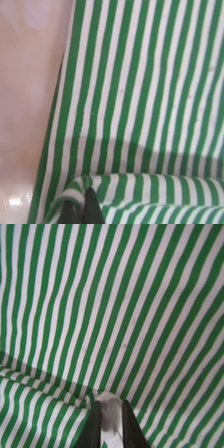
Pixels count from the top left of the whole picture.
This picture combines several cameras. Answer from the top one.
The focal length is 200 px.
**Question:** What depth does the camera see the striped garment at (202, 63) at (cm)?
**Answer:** 12.2 cm

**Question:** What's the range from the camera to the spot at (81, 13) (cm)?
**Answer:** 9.9 cm

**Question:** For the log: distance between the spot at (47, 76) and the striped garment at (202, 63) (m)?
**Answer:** 0.089 m

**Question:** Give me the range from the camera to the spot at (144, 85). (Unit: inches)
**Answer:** 4.6 in

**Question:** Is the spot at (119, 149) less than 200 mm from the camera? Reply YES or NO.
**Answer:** YES

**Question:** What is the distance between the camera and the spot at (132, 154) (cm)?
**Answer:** 12.3 cm

